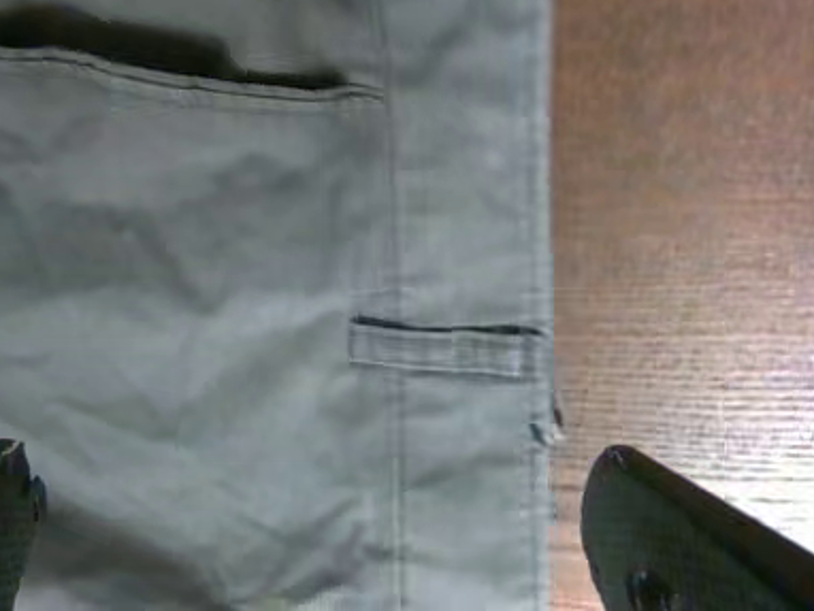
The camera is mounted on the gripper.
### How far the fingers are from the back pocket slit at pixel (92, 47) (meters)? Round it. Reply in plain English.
It's 0.18 m.

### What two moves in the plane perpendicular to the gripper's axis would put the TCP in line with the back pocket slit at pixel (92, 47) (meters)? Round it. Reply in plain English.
The gripper should go 0.07 m to the left and 0.03 m up.

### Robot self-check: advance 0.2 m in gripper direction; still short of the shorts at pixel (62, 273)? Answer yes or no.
no

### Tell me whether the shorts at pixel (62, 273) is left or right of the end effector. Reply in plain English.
That's left.

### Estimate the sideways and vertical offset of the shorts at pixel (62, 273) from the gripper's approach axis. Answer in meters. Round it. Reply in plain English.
The in-plane displacement from the gripper axis to the shorts at pixel (62, 273) amounts to 0.09 m to the left and 0.05 m down.

